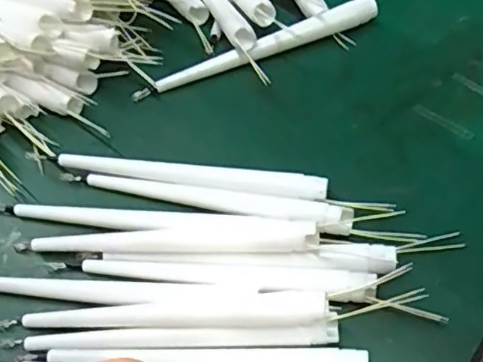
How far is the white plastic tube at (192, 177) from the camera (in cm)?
23.8
